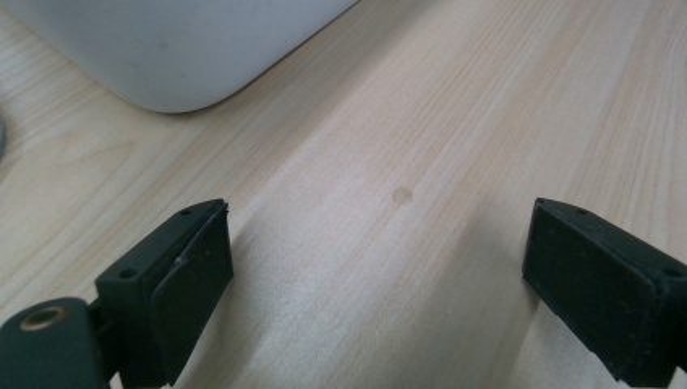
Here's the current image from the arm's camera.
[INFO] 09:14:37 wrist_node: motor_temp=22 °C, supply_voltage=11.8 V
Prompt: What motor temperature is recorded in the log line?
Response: The recorded motor temperature is 22 °C.

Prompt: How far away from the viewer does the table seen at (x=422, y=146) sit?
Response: 12.3 cm.

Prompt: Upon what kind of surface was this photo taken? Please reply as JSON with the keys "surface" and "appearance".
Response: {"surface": "table or worktop", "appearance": "light wood grain"}

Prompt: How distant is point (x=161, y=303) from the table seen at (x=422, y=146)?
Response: 9.3 cm.

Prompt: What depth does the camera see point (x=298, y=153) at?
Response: 12.0 cm.

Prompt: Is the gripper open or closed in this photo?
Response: The gripper is open.

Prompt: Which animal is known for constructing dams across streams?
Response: The beaver is known for constructing dams across streams.

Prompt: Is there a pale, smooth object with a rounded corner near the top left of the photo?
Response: Yes, there is.

